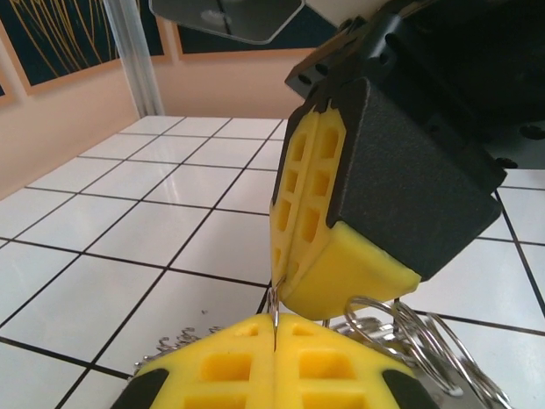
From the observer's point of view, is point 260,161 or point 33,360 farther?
point 260,161

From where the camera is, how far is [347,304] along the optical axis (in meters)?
0.105

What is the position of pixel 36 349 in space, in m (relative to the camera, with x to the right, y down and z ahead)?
(-0.176, 0.108, 0.255)

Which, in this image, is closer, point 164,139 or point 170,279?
point 170,279

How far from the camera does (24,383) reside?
23.4 cm

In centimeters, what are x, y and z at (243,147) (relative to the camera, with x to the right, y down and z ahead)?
(-4.5, -8.7, 53.6)

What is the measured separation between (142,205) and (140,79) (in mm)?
417

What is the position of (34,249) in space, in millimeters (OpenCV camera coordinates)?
(-250, 47, 360)

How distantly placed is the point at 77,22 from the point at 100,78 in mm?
96

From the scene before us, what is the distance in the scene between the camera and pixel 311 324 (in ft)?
0.273

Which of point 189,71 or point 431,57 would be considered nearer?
point 431,57

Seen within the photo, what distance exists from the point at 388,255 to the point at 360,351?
31 mm

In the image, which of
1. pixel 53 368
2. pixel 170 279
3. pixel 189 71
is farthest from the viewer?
pixel 189 71

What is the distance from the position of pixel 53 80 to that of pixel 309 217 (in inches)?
24.24

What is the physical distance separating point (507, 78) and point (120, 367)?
26.6 cm

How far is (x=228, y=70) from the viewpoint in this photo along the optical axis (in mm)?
673

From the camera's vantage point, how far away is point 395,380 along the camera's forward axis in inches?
2.40

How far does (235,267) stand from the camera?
12.33 inches

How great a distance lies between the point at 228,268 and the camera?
313 millimetres

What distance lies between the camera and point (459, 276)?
0.920ft

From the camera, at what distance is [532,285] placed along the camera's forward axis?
0.875ft

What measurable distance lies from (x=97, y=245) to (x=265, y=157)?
24.9 centimetres

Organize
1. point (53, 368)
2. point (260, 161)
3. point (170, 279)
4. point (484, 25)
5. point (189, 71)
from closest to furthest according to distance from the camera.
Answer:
point (484, 25) → point (53, 368) → point (170, 279) → point (260, 161) → point (189, 71)
